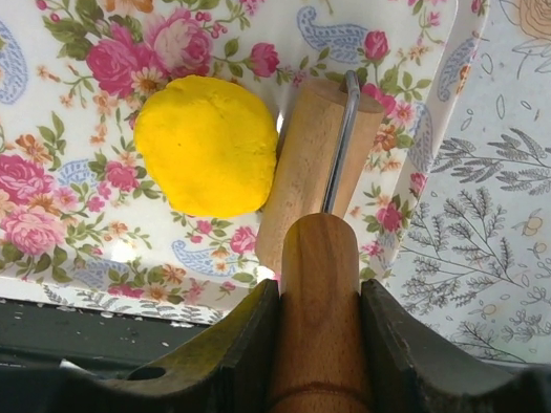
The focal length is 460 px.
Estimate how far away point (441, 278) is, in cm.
29.6
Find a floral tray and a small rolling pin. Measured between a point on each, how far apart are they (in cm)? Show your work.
Floral tray: pixel (22, 64), depth ≈ 21.2 cm
Small rolling pin: pixel (303, 170), depth ≈ 20.8 cm
Difference in the image plane ≈ 14.3 cm
Depth difference = 21.2 - 20.8 = 0.4 cm
Total distance = √(difference in the image plane² + depth difference²) = √(14.3² + 0.4²) = 14.3 cm
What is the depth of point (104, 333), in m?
0.305
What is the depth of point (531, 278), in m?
0.300
